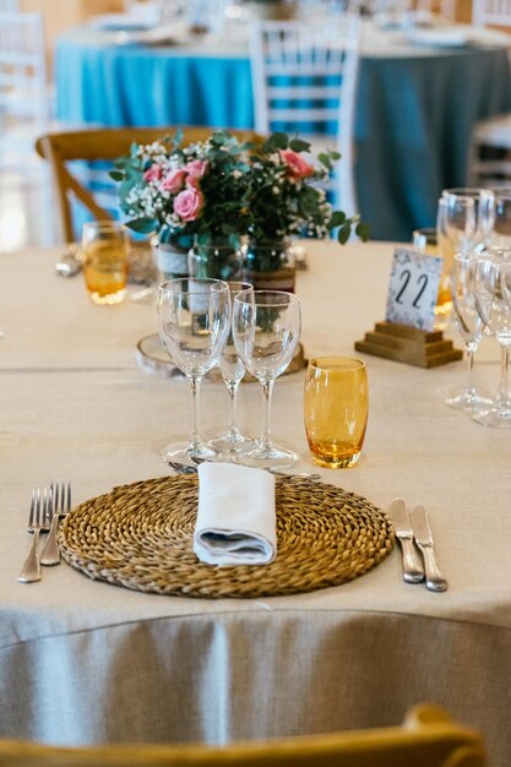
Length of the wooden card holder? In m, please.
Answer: 0.15 metres.
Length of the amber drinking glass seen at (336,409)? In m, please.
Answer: 0.13 metres.
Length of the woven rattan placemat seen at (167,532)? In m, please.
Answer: 0.35 metres.
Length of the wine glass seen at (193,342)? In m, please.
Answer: 0.22 metres.
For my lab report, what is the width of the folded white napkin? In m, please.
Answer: 0.08 metres.
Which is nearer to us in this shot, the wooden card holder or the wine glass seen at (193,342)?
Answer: The wine glass.
